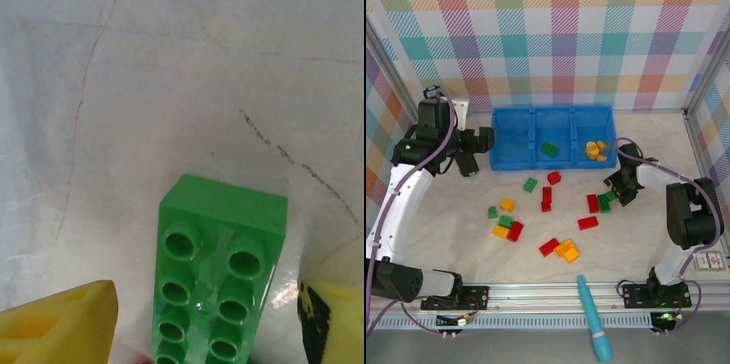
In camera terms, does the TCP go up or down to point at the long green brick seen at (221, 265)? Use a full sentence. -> In the camera picture, the vertical way to aim at the long green brick seen at (221, 265) is up.
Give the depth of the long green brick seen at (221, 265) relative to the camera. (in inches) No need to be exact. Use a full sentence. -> Looking through the camera, the long green brick seen at (221, 265) is about 3 in away.
